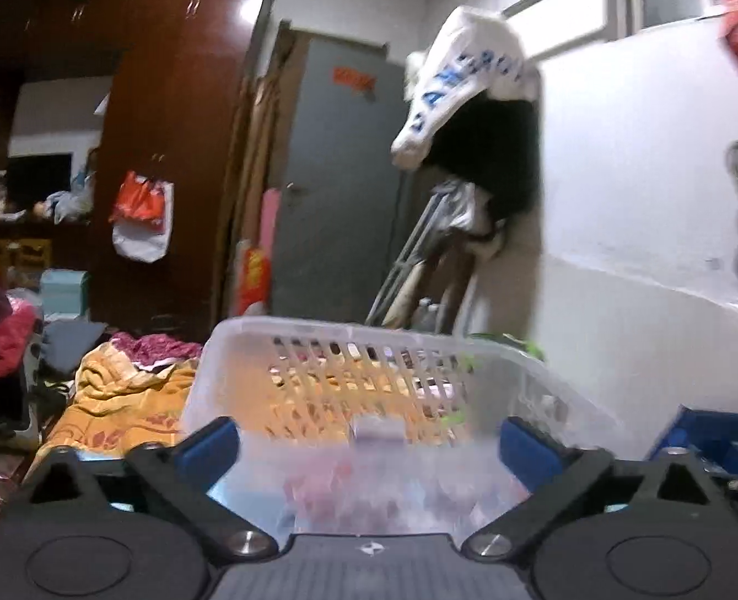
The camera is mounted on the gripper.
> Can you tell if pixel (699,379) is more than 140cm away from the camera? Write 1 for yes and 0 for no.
0
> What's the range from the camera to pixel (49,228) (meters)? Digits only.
1.860
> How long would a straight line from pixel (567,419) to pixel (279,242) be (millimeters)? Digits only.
2400
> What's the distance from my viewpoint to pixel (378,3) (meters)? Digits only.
2.430
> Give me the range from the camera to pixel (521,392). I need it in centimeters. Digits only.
35.2
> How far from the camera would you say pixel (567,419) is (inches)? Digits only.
10.9
